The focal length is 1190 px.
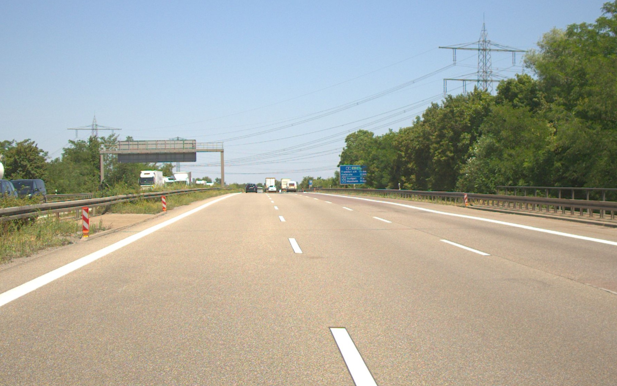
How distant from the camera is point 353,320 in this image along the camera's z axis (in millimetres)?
12494

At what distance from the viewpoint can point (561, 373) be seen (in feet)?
30.7

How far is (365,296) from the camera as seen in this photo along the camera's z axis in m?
15.1

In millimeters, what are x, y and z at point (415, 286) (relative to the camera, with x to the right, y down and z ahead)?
(1496, 1298, 16529)

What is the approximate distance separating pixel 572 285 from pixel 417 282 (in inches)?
86.9

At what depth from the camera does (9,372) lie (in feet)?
30.1

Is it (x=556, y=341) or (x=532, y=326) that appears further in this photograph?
(x=532, y=326)

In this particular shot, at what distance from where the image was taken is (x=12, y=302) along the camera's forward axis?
47.6 feet

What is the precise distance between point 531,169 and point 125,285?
201ft

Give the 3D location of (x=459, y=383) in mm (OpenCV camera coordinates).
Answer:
(1129, 1415, 8880)

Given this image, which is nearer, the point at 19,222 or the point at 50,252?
the point at 50,252

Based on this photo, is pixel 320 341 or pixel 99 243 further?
pixel 99 243

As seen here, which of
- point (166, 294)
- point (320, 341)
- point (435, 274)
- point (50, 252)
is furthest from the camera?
point (50, 252)

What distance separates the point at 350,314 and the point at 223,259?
8.55 metres

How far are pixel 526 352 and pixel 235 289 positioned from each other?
6.10 meters

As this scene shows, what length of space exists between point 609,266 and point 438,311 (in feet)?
25.6

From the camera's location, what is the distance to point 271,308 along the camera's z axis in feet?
44.5

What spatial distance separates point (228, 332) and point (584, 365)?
3.53 metres

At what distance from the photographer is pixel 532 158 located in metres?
74.2

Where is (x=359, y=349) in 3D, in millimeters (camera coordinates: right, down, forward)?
(446, 1366, 10439)

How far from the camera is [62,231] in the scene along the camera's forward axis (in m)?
28.5

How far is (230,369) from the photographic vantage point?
9315 millimetres

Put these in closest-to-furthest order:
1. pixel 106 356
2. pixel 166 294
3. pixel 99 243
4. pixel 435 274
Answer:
pixel 106 356, pixel 166 294, pixel 435 274, pixel 99 243
